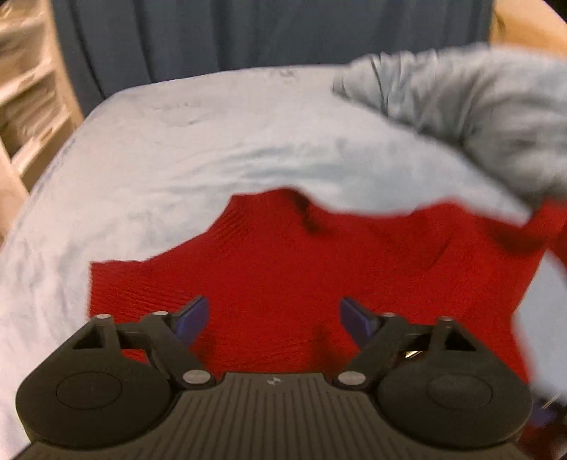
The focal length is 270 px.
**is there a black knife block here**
no

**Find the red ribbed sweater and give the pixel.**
column 319, row 280

